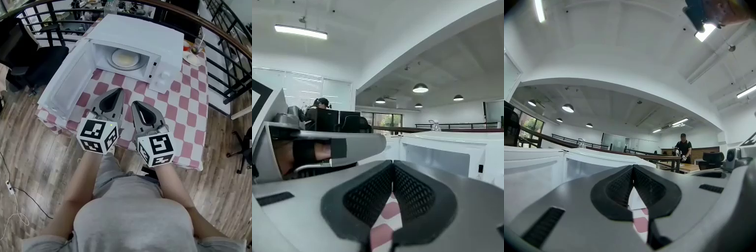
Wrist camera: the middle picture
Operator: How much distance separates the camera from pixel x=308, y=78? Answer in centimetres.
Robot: 291.4 cm
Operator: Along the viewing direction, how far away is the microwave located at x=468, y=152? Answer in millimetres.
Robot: 245 mm
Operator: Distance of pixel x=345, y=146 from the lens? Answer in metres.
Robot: 0.113 m
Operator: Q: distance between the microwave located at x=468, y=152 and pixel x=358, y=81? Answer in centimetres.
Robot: 374.1 cm
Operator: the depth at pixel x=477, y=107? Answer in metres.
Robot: 4.031 m
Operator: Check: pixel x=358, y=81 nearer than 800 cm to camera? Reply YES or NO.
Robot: YES
